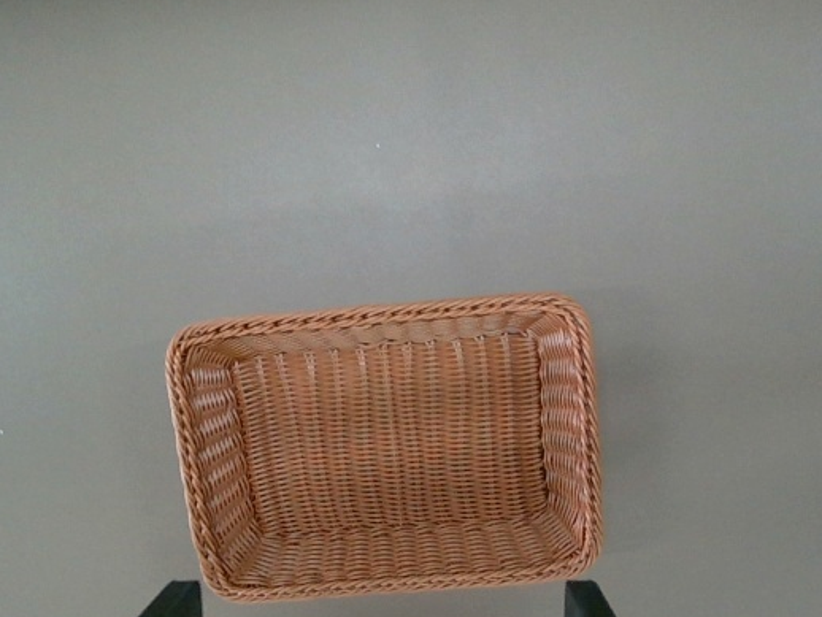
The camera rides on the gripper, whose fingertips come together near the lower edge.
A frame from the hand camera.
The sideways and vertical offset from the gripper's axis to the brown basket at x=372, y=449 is 3.8 cm left and 5.3 cm down.
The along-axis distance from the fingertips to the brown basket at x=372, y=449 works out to 39.8 cm.
